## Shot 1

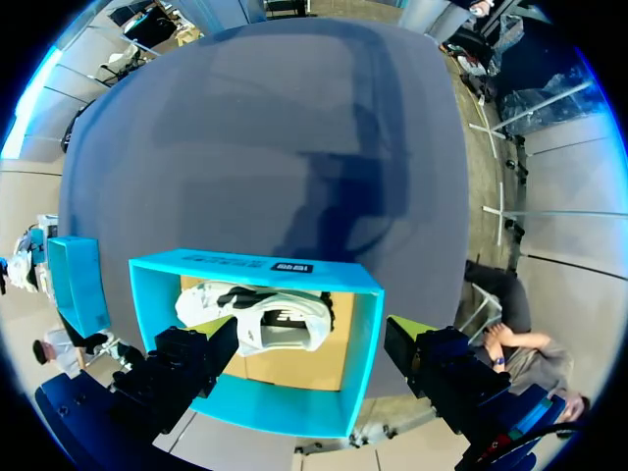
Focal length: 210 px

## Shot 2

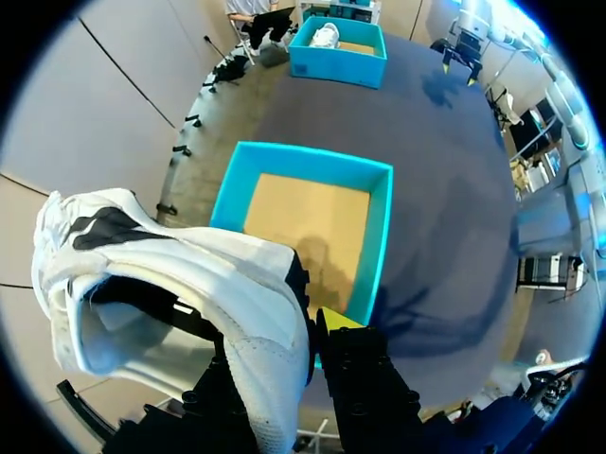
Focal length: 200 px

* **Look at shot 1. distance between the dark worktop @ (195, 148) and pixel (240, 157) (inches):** 4.6
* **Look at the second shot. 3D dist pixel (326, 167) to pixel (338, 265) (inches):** 8.3
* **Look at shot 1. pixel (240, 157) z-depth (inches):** 13.9
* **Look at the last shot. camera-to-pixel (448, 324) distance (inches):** 15.4
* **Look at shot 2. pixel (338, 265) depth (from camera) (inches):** 17.2
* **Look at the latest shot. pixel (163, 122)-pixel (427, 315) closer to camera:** pixel (427, 315)
